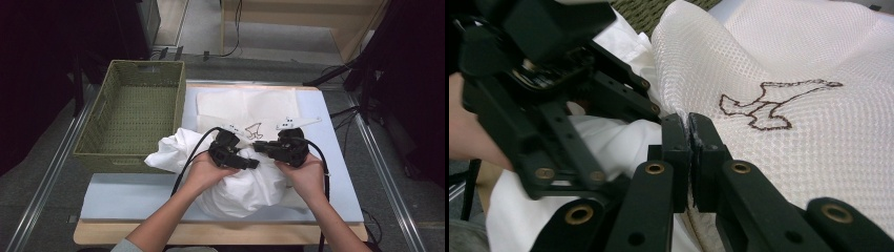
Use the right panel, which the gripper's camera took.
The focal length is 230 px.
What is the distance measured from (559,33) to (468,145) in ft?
0.337

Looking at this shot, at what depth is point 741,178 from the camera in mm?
66

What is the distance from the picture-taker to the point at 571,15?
10.0cm

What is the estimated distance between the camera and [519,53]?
0.377 feet

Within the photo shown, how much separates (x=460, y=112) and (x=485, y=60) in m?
0.052

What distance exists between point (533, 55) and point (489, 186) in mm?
307

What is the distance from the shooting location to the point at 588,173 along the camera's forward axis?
0.374ft

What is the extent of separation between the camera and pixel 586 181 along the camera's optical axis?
0.113 metres

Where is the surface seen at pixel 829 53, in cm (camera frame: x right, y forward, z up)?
(16.2, 23.1, 7.4)

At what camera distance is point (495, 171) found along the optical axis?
0.325 m

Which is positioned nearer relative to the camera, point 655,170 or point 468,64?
point 655,170

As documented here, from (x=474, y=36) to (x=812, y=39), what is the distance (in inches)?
11.17

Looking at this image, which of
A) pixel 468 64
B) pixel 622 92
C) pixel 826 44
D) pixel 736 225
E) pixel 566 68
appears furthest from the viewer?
pixel 826 44

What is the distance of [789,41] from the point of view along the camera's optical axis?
0.817ft

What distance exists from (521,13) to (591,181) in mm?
81

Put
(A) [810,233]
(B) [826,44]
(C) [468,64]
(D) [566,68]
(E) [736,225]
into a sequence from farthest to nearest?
(B) [826,44] > (D) [566,68] > (C) [468,64] > (E) [736,225] > (A) [810,233]

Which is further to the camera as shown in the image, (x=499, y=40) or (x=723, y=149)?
(x=499, y=40)

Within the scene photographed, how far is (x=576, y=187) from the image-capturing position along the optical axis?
0.377ft

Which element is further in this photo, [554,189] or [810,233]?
[554,189]

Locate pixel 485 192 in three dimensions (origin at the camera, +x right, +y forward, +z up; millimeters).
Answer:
(-257, 313, -92)

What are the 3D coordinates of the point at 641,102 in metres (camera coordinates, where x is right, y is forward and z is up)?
(-0.021, 0.161, 0.016)

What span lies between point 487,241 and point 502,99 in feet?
0.888

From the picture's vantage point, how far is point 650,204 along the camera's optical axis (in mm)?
56
